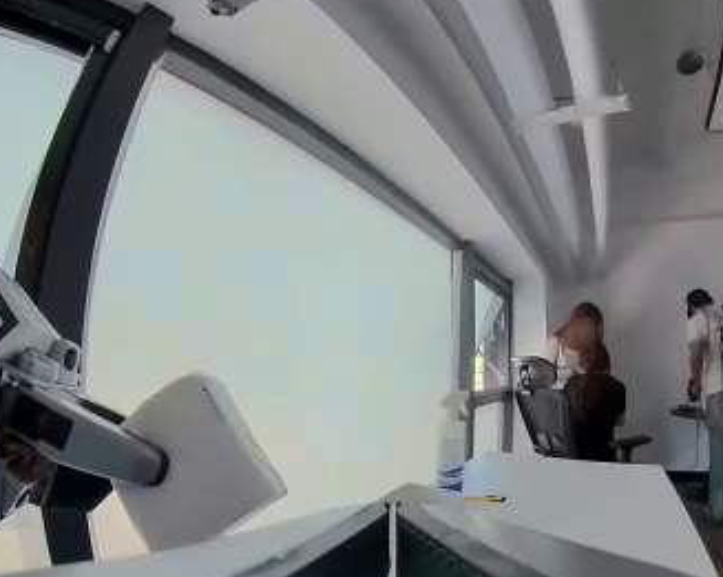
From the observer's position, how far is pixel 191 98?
2.629ft

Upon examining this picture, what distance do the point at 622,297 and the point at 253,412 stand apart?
330.4 cm

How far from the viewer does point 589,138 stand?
120.1 centimetres

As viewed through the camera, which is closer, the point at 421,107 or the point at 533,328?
the point at 421,107

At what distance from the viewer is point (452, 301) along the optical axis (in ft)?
5.83

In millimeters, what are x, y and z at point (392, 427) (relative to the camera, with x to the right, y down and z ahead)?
(120, 562, 1268)

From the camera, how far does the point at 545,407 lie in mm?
1468

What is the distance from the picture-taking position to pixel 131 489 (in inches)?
6.96

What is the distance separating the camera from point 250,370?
2.806ft

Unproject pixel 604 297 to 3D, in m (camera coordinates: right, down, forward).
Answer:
(2.325, 0.011, 2.756)

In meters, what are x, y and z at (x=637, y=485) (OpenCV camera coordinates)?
(0.707, 0.481, 0.591)

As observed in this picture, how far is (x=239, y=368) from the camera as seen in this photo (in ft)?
2.73

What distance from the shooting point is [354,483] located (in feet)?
3.48

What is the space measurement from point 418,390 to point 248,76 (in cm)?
132.0

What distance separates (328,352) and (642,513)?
95.7 cm

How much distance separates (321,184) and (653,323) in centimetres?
308.2

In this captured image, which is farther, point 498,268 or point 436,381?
point 498,268

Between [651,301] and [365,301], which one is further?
[651,301]

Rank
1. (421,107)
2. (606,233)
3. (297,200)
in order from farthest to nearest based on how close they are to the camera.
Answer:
(606,233) → (297,200) → (421,107)

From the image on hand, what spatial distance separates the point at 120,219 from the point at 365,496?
114.5 centimetres

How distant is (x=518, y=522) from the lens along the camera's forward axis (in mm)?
490

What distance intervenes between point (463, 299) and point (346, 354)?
0.88 meters

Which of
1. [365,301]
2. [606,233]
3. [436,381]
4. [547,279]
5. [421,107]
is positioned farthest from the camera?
[547,279]
